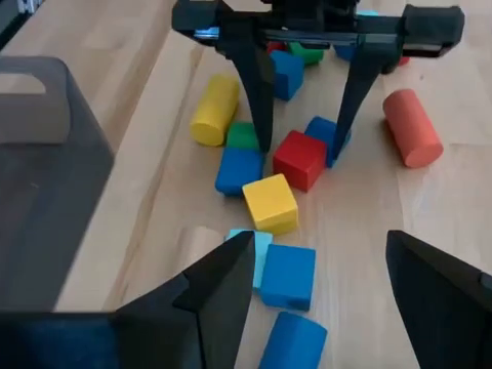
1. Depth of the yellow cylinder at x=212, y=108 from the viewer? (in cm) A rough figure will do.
Looking through the camera, the yellow cylinder at x=212, y=108 is about 27 cm away.
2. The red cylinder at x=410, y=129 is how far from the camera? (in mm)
The camera sees the red cylinder at x=410, y=129 at a depth of 252 mm.
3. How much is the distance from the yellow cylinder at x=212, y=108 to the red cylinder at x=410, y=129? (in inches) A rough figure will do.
The red cylinder at x=410, y=129 lies at a distance from the yellow cylinder at x=212, y=108 of about 6 in.
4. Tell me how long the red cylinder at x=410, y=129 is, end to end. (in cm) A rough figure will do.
Judging from the image, the red cylinder at x=410, y=129 is about 7 cm long.
